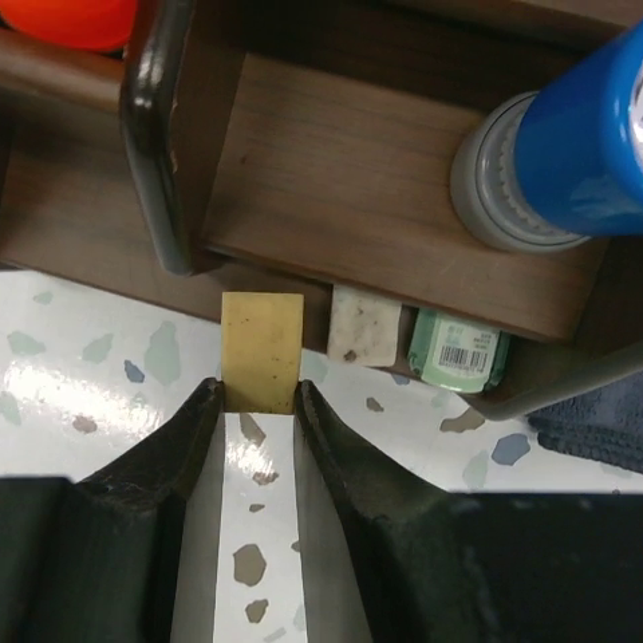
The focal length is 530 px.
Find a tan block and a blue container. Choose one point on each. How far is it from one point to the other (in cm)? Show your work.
Tan block: at (263, 342), depth: about 14.8 cm
Blue container: at (615, 121), depth: about 5.9 cm
Gap in the image plane: about 4.8 cm
Depth gap = 14.8 - 5.9 = 8.9 cm
Straight-line distance = sqrt(gap in the image plane^2 + depth gap^2) = sqrt(4.8^2 + 8.9^2) = 10.1 cm
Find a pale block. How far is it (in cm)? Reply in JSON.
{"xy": [365, 326], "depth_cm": 15.5}
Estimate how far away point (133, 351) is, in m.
0.221
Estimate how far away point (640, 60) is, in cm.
5.8
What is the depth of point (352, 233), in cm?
12.5
